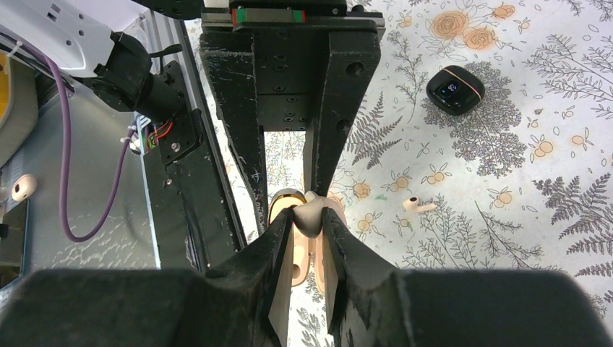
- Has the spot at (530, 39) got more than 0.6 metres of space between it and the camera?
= no
